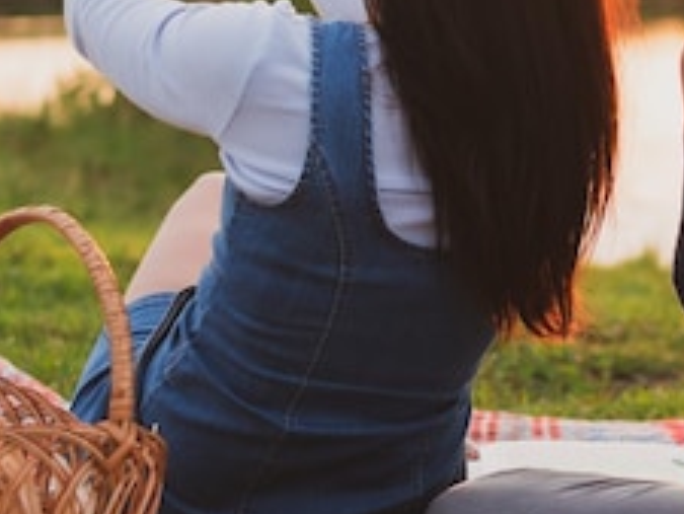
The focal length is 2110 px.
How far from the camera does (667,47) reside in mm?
15234

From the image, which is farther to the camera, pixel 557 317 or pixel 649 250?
pixel 649 250

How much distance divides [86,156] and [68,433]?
859 centimetres

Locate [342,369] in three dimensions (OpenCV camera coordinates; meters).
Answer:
(0.00, 0.15, 2.88)

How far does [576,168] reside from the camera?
2.78 m

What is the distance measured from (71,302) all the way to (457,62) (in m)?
3.96

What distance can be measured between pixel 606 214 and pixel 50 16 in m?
16.6

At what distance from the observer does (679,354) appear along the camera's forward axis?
19.5ft

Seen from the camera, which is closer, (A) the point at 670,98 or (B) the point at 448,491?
(B) the point at 448,491

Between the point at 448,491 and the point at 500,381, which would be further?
the point at 500,381

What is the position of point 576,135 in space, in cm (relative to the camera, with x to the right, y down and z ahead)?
(31, -16, 276)

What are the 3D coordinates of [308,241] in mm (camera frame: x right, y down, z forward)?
(-43, -20, 2770)

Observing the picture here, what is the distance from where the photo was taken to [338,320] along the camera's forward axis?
2.82 metres

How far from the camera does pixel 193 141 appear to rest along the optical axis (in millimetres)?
11092

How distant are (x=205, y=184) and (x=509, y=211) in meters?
0.92

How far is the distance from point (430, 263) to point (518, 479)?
44cm

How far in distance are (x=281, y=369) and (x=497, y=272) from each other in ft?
1.06

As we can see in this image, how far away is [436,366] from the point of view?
9.63ft

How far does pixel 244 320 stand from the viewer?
2860 mm

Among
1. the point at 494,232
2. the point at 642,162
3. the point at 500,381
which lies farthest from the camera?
the point at 642,162

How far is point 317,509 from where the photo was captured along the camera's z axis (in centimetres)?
306

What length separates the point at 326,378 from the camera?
9.45ft

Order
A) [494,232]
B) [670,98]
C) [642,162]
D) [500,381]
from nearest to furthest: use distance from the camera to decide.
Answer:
[494,232] → [500,381] → [642,162] → [670,98]
